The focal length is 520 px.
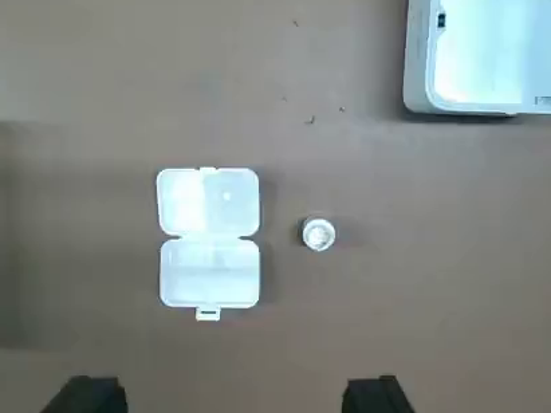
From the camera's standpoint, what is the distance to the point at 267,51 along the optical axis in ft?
1.827

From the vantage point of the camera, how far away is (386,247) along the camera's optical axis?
58.2 centimetres

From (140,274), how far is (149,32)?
267 millimetres

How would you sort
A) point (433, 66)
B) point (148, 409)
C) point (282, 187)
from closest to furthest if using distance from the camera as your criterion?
point (433, 66)
point (282, 187)
point (148, 409)

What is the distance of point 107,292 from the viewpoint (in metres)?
0.597

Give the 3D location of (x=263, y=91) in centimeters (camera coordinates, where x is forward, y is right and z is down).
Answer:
(56.3, -1.3, -12.3)

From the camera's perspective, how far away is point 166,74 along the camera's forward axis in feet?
1.844

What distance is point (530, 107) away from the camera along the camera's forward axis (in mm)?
447

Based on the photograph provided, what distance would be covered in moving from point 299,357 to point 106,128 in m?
0.340

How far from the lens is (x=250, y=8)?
55.1cm

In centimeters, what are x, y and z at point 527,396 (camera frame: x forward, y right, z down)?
(60.0, 29.5, 22.3)

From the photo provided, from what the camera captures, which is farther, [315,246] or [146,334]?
[146,334]

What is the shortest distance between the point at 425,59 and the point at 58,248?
1.444 ft

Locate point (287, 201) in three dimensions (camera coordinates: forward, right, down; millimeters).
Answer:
(578, 13, -5)

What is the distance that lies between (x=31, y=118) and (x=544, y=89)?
53.3 centimetres

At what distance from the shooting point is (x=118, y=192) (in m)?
0.581

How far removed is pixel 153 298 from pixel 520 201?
426 mm

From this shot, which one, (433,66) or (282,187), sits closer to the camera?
(433,66)

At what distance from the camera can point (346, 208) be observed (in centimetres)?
57.7

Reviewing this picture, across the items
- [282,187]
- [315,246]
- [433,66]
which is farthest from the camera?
[282,187]

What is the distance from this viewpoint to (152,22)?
1.821 feet

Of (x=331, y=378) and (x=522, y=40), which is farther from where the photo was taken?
(x=331, y=378)
